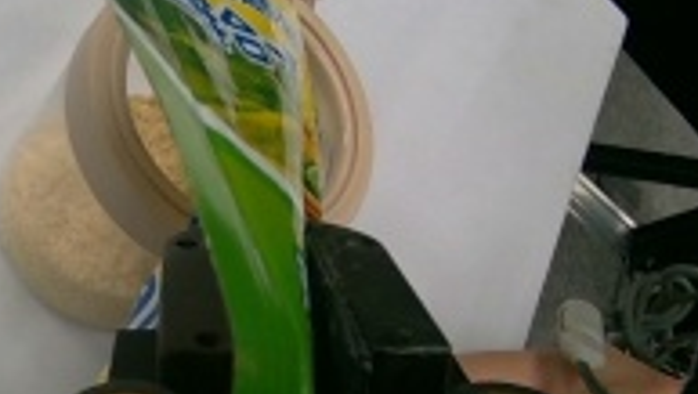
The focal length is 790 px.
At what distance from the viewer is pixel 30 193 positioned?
0.224 metres

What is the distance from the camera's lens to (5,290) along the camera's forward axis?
0.753 feet

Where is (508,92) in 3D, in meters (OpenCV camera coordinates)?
(0.074, -0.049, 0.409)

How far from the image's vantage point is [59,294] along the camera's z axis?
22.5cm

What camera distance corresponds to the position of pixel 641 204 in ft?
5.409

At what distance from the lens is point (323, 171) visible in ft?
0.695

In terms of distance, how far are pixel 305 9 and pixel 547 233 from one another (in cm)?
21.9

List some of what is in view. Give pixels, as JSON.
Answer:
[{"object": "jar", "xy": [99, 215]}]

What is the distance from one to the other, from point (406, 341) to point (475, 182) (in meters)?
0.300

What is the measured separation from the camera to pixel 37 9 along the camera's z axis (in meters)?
0.269

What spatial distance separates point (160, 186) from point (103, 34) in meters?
0.038

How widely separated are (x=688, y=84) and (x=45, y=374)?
1.433 meters

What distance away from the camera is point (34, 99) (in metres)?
0.258

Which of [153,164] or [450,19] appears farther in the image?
[450,19]

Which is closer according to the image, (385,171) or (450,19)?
(385,171)

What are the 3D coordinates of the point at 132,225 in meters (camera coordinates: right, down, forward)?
(-0.050, 0.006, 0.176)

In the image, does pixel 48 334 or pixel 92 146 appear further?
pixel 48 334

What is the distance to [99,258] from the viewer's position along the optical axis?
0.212 meters
